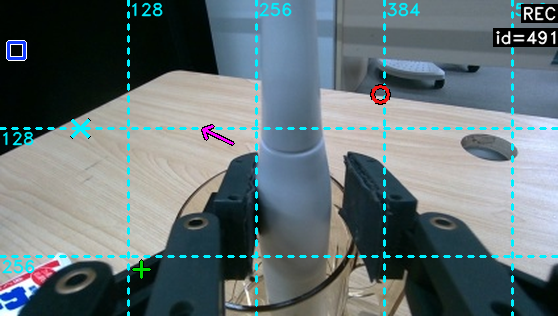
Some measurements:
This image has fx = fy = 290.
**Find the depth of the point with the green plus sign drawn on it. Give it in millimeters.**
66 mm

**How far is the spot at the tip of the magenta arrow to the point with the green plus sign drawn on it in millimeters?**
329 mm

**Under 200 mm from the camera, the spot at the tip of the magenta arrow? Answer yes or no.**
no

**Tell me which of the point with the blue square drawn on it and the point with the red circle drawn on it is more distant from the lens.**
the point with the red circle drawn on it

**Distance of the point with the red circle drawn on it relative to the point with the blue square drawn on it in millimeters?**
1578 mm

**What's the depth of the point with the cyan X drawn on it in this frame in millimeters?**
420 mm

